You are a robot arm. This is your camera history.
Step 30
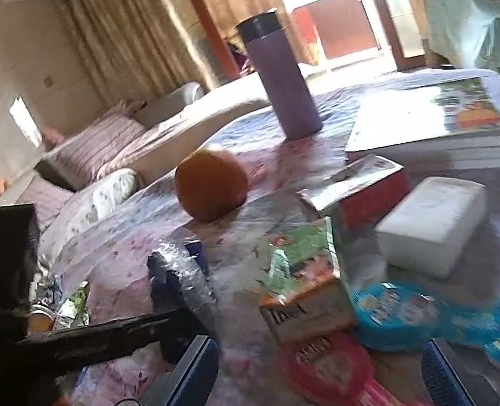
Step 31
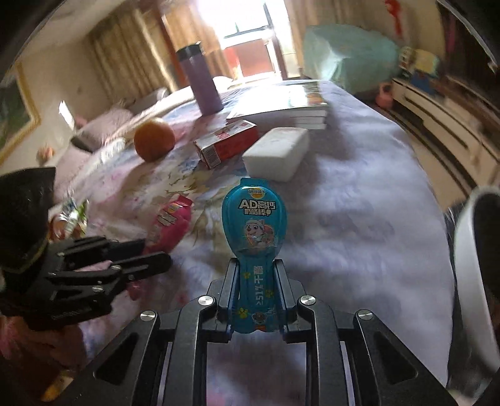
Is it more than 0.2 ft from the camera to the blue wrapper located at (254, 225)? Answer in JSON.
{"estimate": true}

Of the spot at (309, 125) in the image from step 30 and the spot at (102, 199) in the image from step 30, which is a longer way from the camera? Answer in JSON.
{"estimate": "spot at (102, 199) in the image from step 30"}

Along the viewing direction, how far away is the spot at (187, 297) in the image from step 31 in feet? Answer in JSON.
{"estimate_ft": 0.5}

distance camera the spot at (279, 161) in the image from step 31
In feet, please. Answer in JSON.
{"estimate_ft": 0.6}

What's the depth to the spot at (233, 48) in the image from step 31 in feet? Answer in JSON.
{"estimate_ft": 8.6}

